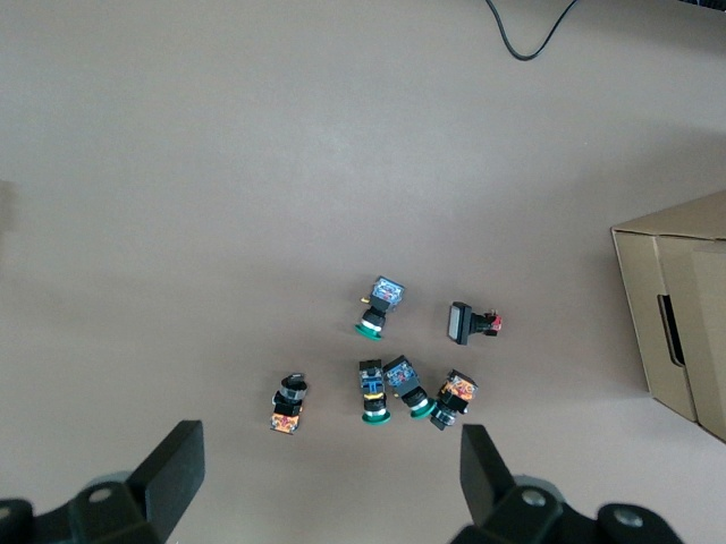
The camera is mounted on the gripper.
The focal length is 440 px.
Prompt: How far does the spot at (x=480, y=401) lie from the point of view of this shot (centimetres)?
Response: 59.8 centimetres

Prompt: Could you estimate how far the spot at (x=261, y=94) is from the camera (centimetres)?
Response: 54.3 centimetres

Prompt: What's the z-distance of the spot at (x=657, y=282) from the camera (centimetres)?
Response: 50.1 centimetres

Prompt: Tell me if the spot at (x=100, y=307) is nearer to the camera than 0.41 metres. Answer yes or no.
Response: No

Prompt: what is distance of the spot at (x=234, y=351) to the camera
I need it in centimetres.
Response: 58.7 centimetres

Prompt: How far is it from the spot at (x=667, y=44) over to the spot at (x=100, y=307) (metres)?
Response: 0.797 metres

